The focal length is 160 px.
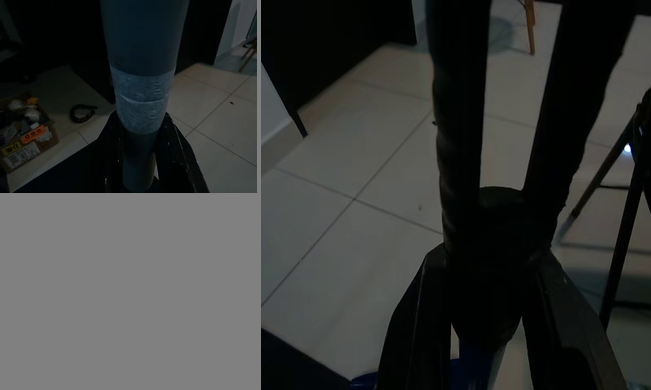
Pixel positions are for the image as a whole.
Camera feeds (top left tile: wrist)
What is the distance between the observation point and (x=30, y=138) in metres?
0.897

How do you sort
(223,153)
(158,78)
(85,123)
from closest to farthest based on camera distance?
(158,78)
(223,153)
(85,123)

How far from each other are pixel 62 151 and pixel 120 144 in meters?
1.048

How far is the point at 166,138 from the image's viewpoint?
7.5 centimetres

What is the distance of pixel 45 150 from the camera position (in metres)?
0.991

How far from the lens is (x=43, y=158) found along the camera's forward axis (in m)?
0.956

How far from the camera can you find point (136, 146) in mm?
75

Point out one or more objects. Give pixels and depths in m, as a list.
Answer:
- grey taped handle (140, 100): 0.060 m

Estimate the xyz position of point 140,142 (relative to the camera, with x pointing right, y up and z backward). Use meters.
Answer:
(0.006, -0.021, -0.074)

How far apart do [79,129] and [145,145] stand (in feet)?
3.657

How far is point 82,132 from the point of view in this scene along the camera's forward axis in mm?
1098

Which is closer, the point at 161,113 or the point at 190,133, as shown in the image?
the point at 161,113

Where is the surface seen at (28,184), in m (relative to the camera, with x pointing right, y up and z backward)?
(-0.507, -0.458, -0.840)

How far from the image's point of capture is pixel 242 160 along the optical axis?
0.846 metres

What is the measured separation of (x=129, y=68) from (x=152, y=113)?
0.023 m

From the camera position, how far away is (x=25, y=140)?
0.884m

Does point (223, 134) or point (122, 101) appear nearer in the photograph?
point (122, 101)

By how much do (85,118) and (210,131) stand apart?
0.841 m
